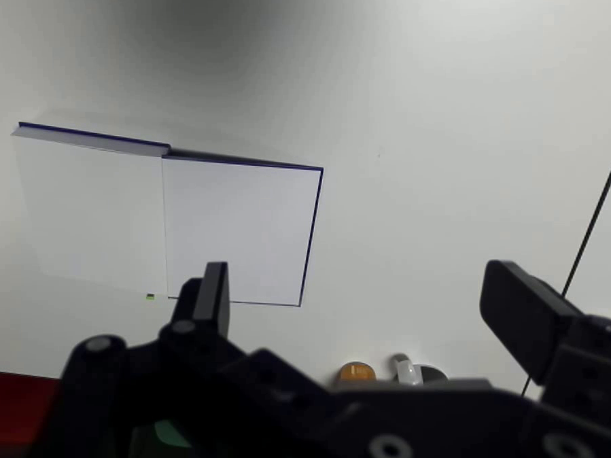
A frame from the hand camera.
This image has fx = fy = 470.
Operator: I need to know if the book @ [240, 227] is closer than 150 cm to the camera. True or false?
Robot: True.
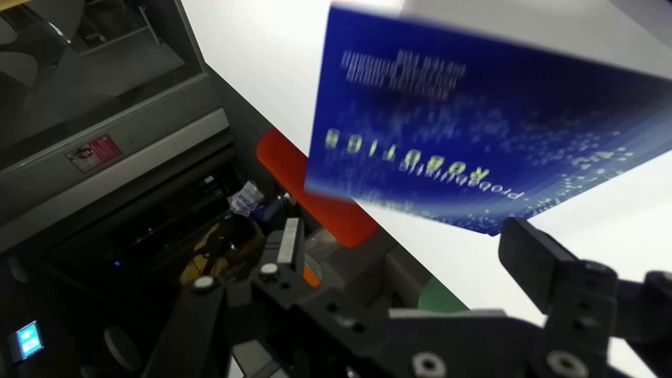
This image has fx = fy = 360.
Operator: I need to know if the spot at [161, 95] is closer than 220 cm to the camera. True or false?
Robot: False.
